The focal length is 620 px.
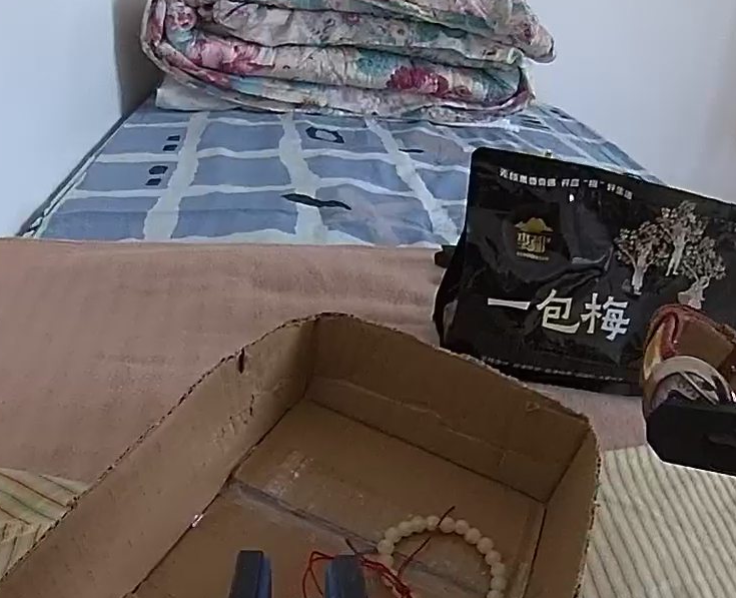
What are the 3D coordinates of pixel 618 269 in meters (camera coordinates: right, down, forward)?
(0.176, -0.026, 0.411)

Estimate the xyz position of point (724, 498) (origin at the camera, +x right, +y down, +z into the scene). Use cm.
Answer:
(23.7, 11.6, 34.0)

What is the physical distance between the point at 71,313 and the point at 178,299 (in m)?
0.08

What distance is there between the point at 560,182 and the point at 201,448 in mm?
281

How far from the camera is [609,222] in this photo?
40.3 centimetres

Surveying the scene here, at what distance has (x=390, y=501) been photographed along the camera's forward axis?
297 mm

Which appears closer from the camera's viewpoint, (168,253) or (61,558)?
(61,558)

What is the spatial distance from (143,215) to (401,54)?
2.176 ft

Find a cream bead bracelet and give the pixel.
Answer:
(447,568)

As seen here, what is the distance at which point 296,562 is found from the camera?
257 mm

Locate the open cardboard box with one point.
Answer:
(577, 486)

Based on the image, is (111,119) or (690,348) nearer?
(690,348)

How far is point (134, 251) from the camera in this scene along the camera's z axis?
1.641 ft

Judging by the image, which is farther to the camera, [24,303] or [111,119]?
[111,119]

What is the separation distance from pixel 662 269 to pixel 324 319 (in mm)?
250

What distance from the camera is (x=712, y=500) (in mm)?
337

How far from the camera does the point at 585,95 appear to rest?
1.65 m

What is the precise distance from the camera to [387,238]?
618mm

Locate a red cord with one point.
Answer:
[384, 574]

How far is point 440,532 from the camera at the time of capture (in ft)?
0.93

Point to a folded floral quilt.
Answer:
(341, 35)
